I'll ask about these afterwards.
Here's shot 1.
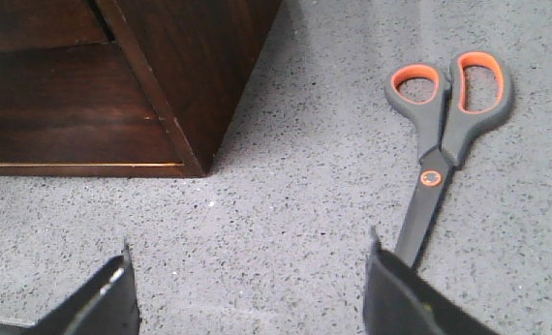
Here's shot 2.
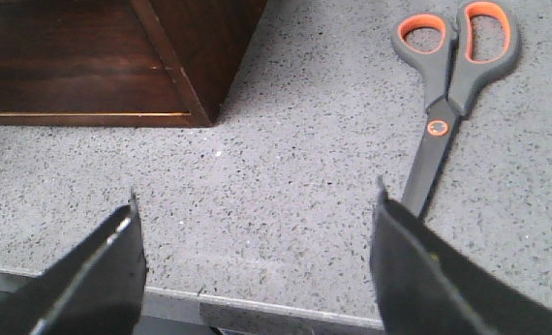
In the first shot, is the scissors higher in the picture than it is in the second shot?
no
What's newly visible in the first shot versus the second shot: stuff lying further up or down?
up
